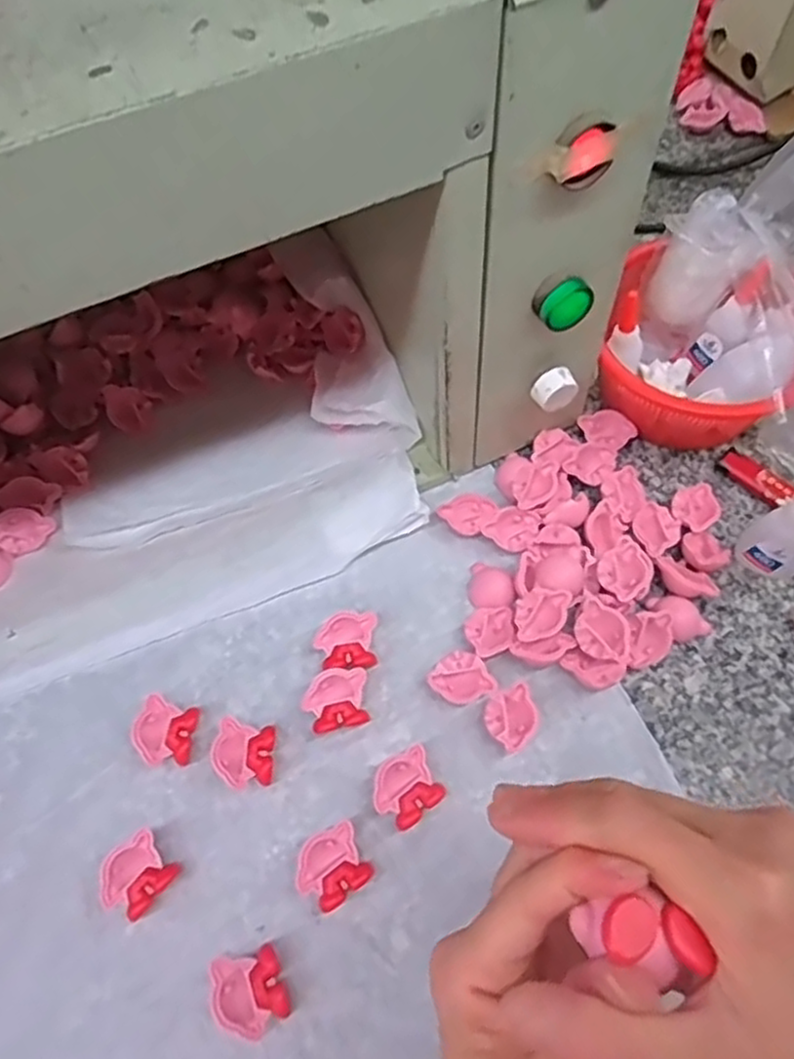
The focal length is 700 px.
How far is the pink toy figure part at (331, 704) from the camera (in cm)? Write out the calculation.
Edge pixels: (302, 700), (362, 700)
Physical size ~ 3.4 cm
Size in the image = 362 - 302 = 60 px
Depth = focal length * physical size / size in the image = 700 * 3.4 / 60 = 39.7 cm
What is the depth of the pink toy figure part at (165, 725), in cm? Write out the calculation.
Edge pixels: (156, 694), (156, 765)
Physical size ~ 4.1 cm
Size in the image = 765 - 694 = 71 px
Depth = focal length * physical size / size in the image = 700 * 4.1 / 71 = 40.4 cm
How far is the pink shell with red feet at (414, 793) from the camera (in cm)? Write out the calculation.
Edge pixels: (387, 760), (420, 821)
Physical size ~ 3.8 cm
Size in the image = sqrt((420 - 387)**2 + (821 - 760)**2) = 69 px
Depth = focal length * physical size / size in the image = 700 * 3.8 / 69 = 38.6 cm
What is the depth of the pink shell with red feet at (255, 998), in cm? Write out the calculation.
Edge pixels: (232, 957), (256, 1040)
Physical size ~ 4.2 cm
Size in the image = sqrt((256 - 232)**2 + (1040 - 957)**2) = 86 px
Depth = focal length * physical size / size in the image = 700 * 4.2 / 86 = 34.2 cm
